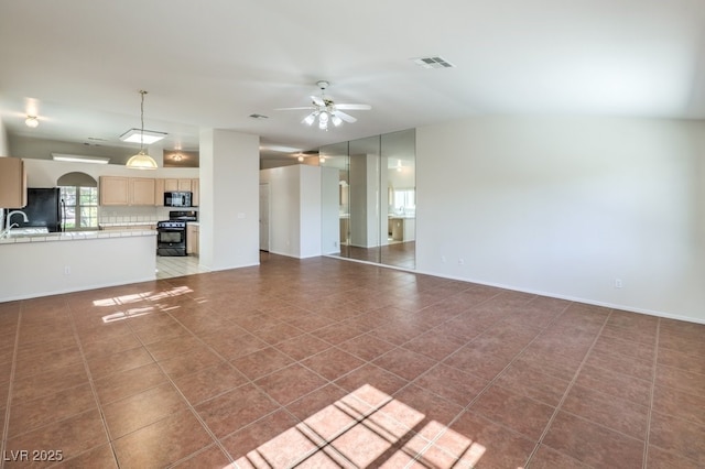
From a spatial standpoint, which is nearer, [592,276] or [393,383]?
[393,383]

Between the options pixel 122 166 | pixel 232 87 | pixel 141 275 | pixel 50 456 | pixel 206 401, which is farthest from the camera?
pixel 122 166

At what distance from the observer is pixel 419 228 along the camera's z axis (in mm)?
6848

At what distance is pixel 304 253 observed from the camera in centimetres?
886

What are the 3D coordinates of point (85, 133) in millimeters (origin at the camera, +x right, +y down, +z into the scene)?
(-6189, -2335, 7711)

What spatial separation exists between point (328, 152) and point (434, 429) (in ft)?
26.3

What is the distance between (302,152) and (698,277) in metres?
9.10

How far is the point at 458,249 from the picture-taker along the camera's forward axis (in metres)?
6.31

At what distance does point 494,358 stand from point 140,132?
7.38 m

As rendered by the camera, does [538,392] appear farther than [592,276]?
No

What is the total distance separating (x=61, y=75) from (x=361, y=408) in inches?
197

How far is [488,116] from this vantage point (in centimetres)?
575

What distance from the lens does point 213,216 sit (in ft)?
22.8

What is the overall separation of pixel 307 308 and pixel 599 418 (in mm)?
3293

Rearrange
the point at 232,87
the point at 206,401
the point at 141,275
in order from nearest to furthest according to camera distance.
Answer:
1. the point at 206,401
2. the point at 232,87
3. the point at 141,275

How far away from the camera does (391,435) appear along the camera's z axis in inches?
82.7

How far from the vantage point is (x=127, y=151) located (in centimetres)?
998

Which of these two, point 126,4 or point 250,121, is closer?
point 126,4

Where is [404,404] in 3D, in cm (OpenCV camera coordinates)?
(38, 124, 242)

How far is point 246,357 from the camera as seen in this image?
3.15 metres

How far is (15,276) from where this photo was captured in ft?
16.1

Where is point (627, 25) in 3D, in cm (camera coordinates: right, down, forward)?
(198, -150, 240)

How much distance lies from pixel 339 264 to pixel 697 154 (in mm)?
6203
